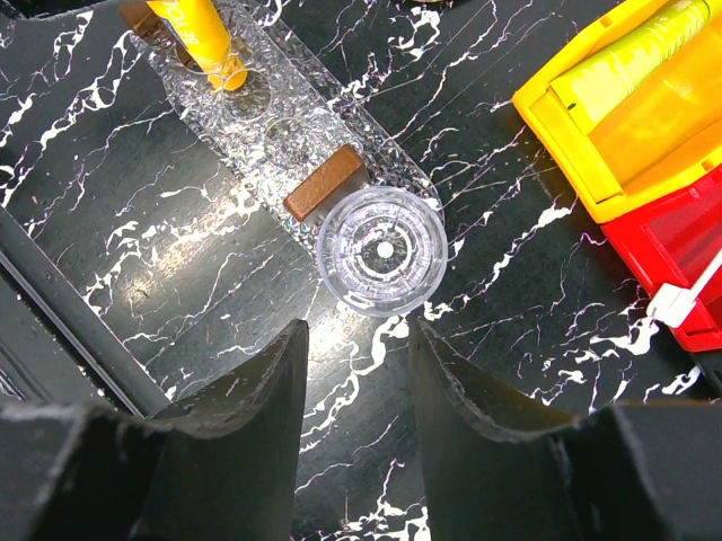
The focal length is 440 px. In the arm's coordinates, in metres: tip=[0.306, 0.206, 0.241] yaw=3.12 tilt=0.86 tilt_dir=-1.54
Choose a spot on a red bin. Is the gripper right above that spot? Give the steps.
Red bin: pixel (678, 247)
Where the gripper would land: (375, 303)
Gap right in the picture: about 0.244 m
Gap up in the picture: about 0.040 m
Picture right, in the arm's axes = (cos(yaw), sin(yaw)) = (cos(3.12), sin(3.12)) = (-1.000, 0.022)
Picture up, in the arm's axes = (-sin(yaw), cos(yaw)) = (-0.022, -1.000)
Move = gap right * picture right + gap up * picture up = 0.244 * (-1.000, 0.022) + 0.040 * (-0.022, -1.000) = (-0.245, -0.035) m
New position = tip + move = (0.306, 0.206) + (-0.245, -0.035) = (0.061, 0.171) m
Distance to move = sqrt((-0.245)^2 + (-0.035)^2) = 0.247 m
Lined up (within 0.02 m)? 0.247 >= 0.02, so no
